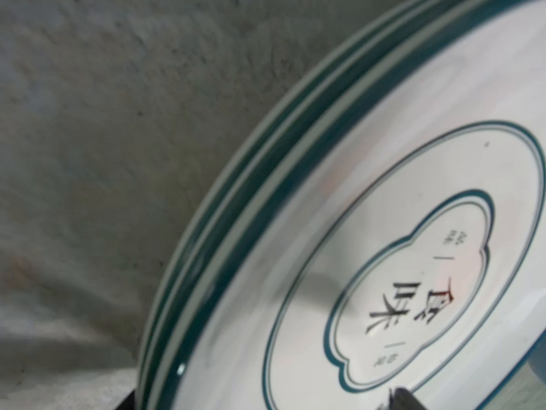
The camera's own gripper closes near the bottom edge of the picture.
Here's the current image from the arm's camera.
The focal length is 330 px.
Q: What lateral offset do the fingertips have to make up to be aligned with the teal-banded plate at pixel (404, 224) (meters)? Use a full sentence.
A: The arm's lateral step to align the jaws with the teal-banded plate at pixel (404, 224) is 0.04 m right.
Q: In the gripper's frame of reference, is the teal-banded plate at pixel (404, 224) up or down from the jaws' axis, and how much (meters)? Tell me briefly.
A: Go 0.04 m up.
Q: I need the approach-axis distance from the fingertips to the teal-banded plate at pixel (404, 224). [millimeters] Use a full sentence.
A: The gripper's remaining advance to be level with the teal-banded plate at pixel (404, 224) is 25 mm.
